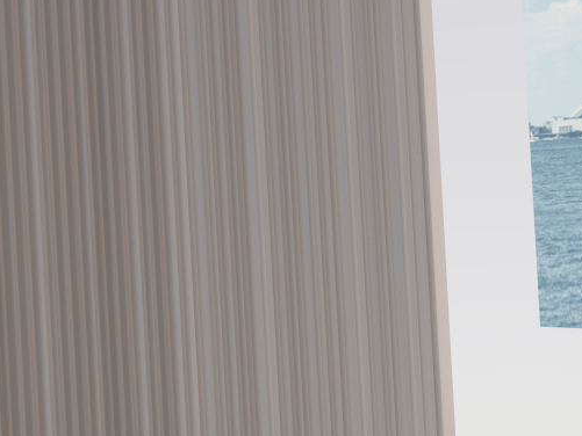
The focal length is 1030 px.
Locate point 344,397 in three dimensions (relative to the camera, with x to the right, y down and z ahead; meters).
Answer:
(0.12, 0.40, 2.35)

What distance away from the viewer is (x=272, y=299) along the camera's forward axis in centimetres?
237

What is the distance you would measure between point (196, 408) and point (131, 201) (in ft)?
1.62

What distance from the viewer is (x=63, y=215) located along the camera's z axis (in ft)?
7.86

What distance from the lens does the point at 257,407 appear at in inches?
93.2

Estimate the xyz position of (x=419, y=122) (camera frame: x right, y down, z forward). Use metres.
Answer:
(0.29, -0.22, 2.29)

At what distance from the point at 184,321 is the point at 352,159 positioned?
527 millimetres

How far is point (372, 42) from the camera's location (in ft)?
7.55

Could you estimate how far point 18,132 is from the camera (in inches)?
94.1

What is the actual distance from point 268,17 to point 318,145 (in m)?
0.31

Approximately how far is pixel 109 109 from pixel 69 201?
227 mm

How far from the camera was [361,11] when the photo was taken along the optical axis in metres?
2.31

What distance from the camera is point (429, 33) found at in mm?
2306

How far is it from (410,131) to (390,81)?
127 mm

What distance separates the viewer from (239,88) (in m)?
2.32

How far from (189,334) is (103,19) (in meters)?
0.74

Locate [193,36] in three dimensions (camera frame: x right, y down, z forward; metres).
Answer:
(-0.22, -0.41, 2.35)

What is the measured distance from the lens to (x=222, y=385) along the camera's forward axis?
7.81 ft
